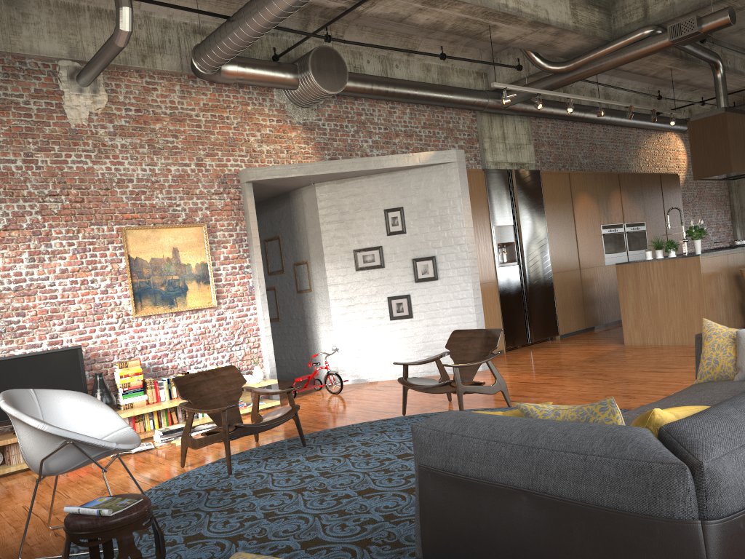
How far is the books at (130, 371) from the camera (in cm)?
734.4
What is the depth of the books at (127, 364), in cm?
735.8
